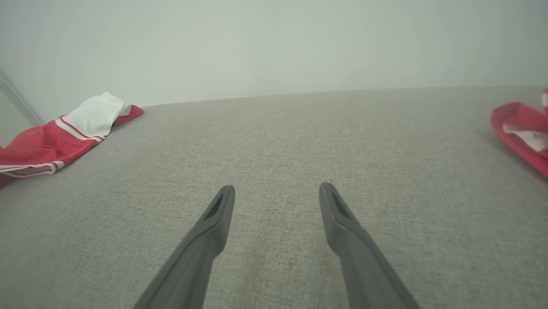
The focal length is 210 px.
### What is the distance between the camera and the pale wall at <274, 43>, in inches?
Around 19.8 in.

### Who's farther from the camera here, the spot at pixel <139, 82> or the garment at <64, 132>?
The spot at pixel <139, 82>.

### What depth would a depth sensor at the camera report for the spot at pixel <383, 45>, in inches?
Close to 17.2 in.

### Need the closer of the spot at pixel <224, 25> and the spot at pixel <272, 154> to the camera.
Going with the spot at pixel <272, 154>.

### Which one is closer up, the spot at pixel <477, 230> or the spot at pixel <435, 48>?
The spot at pixel <477, 230> sits closer.

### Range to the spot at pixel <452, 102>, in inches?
It's about 9.9 in away.

